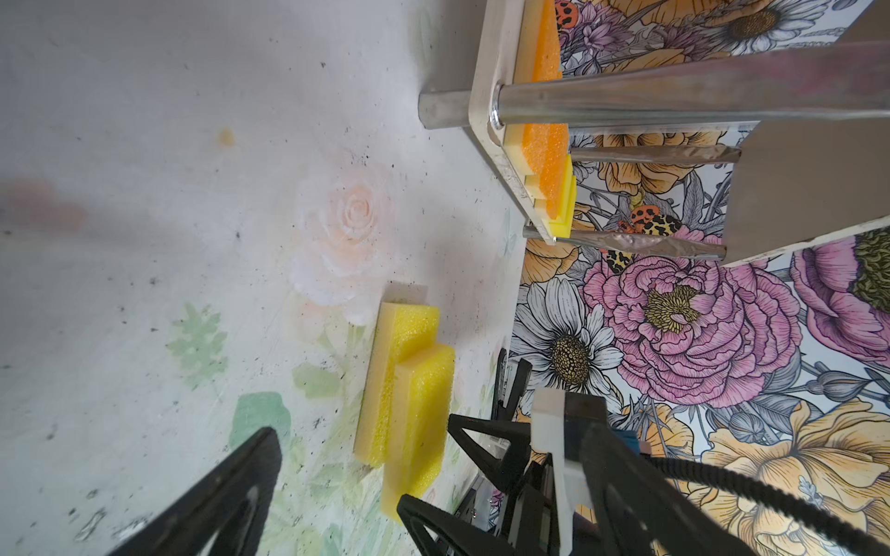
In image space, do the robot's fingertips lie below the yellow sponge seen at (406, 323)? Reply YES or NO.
YES
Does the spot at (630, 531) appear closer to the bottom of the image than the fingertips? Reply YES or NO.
YES
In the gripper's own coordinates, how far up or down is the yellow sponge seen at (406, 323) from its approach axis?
5.8 cm down
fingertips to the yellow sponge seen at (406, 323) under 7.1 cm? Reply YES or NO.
NO
